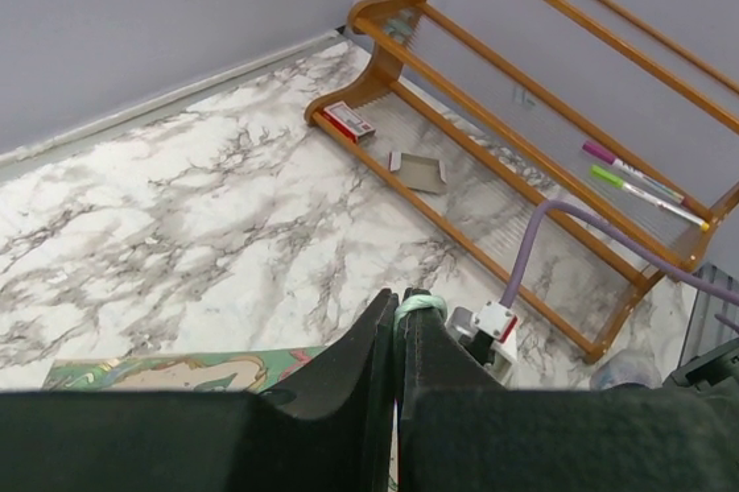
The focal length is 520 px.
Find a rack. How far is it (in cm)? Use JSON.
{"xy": [415, 34], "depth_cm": 69.4}
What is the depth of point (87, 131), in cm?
58.7
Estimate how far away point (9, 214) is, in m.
0.493
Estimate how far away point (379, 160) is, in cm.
71.6
